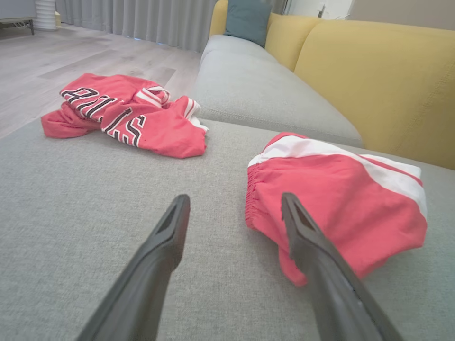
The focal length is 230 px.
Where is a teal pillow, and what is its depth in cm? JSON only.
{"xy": [247, 17], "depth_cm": 239.3}
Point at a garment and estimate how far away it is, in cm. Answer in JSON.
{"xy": [359, 191], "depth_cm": 21.0}
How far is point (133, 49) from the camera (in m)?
2.652
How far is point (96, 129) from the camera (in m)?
0.337
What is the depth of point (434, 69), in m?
0.584
